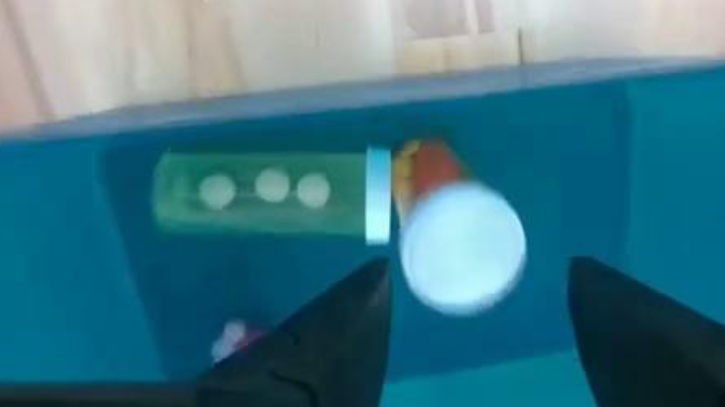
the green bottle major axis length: 6.4 cm.
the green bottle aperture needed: 2.3 cm.
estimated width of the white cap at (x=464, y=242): 2.5 cm.
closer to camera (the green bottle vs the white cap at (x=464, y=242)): The white cap.
